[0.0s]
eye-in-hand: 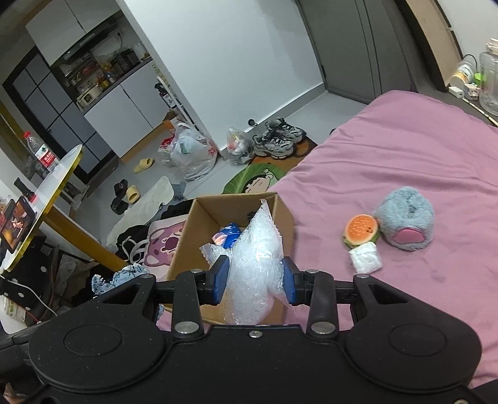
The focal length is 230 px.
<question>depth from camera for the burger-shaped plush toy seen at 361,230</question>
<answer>299 millimeters.</answer>
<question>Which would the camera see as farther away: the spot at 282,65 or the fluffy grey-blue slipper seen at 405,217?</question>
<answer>The spot at 282,65.</answer>
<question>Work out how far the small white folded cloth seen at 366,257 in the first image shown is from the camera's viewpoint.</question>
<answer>272 millimeters.</answer>
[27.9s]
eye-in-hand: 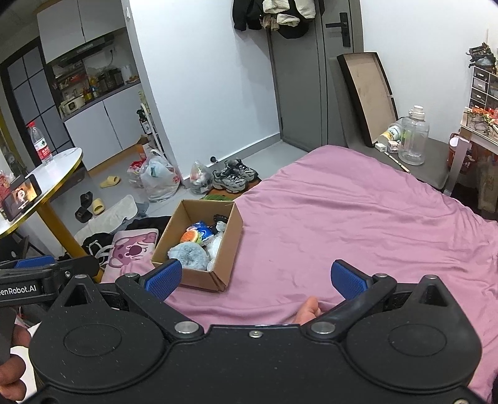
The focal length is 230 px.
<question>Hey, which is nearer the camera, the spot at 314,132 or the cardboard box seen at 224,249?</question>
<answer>The cardboard box seen at 224,249.</answer>
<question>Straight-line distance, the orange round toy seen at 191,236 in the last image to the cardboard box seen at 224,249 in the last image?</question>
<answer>102 millimeters.</answer>
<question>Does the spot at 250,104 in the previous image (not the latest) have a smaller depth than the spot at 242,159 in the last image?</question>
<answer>Yes.</answer>
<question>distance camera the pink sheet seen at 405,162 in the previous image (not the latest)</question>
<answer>344 millimeters.</answer>
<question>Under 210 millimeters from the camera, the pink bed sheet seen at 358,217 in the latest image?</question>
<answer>No.</answer>
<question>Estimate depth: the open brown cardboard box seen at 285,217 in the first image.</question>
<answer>326 millimeters.</answer>
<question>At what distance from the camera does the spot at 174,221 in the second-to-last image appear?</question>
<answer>1037 millimeters.</answer>
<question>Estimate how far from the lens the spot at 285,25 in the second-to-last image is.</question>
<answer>1022 millimeters.</answer>
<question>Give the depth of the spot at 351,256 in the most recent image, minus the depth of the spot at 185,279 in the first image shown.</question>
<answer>366 millimeters.</answer>
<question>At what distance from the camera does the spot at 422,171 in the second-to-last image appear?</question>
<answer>318 millimeters.</answer>
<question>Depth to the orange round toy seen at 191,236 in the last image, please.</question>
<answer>501 millimeters.</answer>
